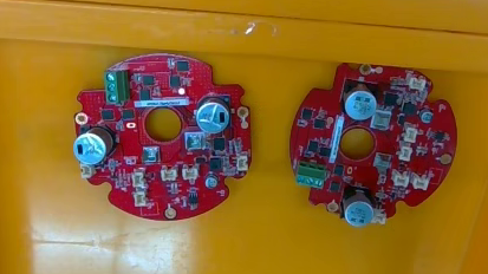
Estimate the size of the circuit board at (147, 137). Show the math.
Actual size ≈ 8.7 cm
Edge pixels: (77, 137), (249, 137)
Size in the image = 249 - 77 = 172 px
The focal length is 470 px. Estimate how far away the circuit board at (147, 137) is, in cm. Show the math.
Depth = focal length × actual size / size in the image = 470 × 8.7 / 172 = 23.8 cm
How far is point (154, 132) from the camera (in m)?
0.251
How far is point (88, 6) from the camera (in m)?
0.167
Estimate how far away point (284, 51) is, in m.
0.178
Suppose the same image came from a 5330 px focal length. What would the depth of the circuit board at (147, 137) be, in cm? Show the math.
Depth = focal length × actual size / size in the image = 5330 × 8.7 / 172 = 269.6 cm
